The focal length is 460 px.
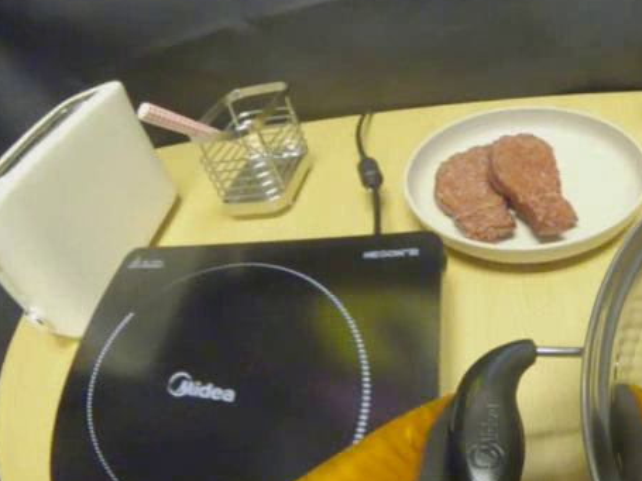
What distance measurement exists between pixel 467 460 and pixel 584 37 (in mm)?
522

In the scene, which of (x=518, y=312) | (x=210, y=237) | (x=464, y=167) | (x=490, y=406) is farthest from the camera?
(x=210, y=237)

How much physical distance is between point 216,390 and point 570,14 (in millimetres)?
534

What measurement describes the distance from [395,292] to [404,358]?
5.2 centimetres

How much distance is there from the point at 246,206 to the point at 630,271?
374 millimetres

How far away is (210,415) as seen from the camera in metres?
0.241

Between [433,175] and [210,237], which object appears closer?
[433,175]

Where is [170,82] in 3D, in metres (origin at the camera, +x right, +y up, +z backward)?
(-0.238, 0.232, -0.591)

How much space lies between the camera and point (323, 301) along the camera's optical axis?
0.278 meters

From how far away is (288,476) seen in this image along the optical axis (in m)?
0.198

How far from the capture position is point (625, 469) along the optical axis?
3.31 inches

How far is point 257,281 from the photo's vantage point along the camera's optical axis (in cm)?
31.0

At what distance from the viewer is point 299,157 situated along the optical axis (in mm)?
489

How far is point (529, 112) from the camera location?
1.296 ft

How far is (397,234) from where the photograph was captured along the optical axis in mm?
308

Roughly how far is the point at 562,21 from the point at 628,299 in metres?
0.441

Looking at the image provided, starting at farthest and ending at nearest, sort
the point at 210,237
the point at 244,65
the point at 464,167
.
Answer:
the point at 244,65 > the point at 210,237 > the point at 464,167

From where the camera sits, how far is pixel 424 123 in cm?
50.4

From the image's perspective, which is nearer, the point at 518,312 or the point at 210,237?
the point at 518,312

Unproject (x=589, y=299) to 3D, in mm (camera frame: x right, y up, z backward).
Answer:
(178, -50, -265)

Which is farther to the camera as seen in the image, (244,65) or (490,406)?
(244,65)

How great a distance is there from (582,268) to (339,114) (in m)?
0.396

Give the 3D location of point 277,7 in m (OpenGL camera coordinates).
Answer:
(-0.083, 0.306, -0.489)
